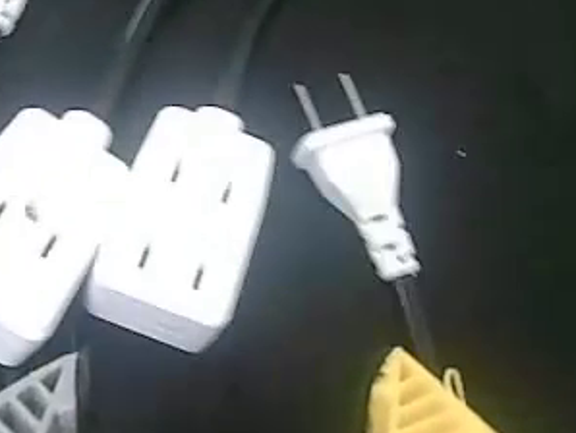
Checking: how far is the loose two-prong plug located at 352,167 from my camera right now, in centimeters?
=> 21.6 cm.
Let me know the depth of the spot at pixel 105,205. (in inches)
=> Its depth is about 7.1 in.
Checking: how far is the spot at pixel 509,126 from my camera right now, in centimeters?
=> About 25.0 cm.
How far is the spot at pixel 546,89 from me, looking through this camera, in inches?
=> The depth is 10.2 in.
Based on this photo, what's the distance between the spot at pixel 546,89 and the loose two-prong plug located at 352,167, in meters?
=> 0.074 m
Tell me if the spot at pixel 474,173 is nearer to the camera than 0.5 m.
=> yes
